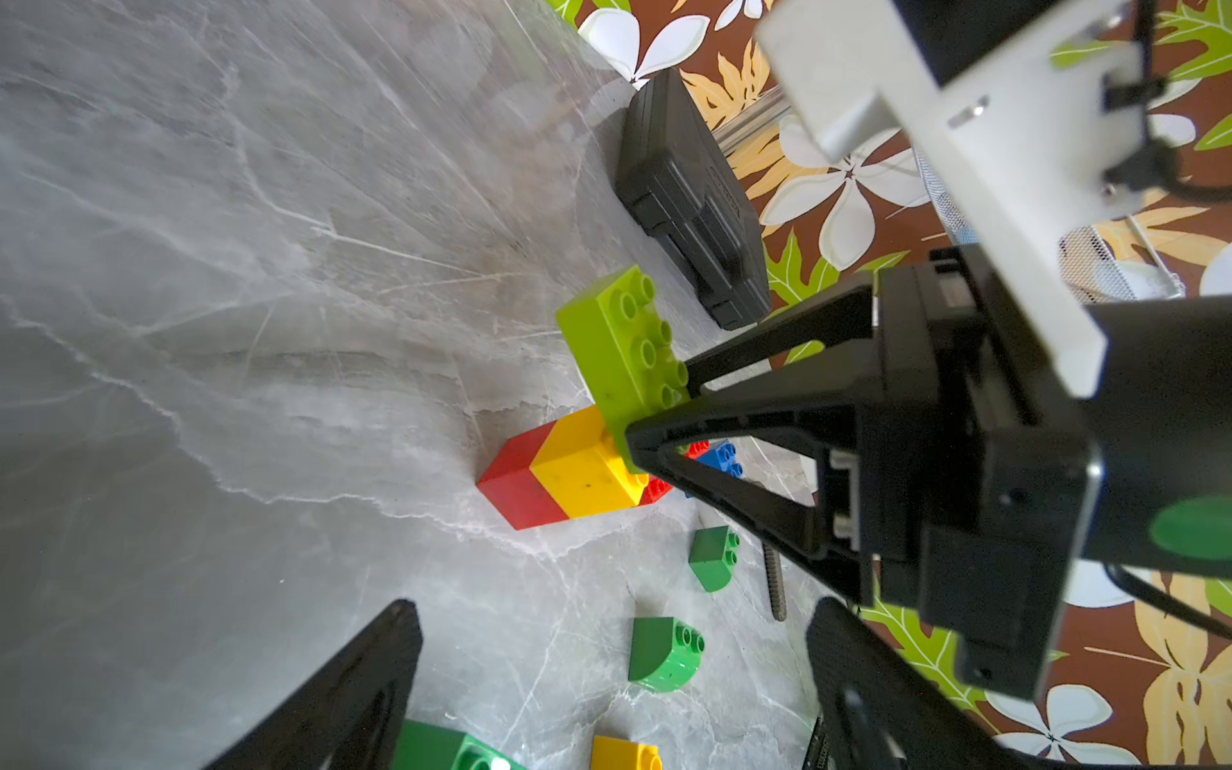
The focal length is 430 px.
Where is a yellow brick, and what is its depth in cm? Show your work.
Position in the image: (579, 469)
Edge pixels: (554, 426), (616, 509)
Size in pixels = √((616 - 554)² + (509 - 426)²) = 104 px
Physical size ≈ 4.3 cm
Depth = focal length · physical size / size in pixels = 430 · 4.3 / 104 = 17.8 cm
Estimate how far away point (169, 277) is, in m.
0.140
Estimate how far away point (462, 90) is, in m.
0.285
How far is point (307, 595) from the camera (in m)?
0.144
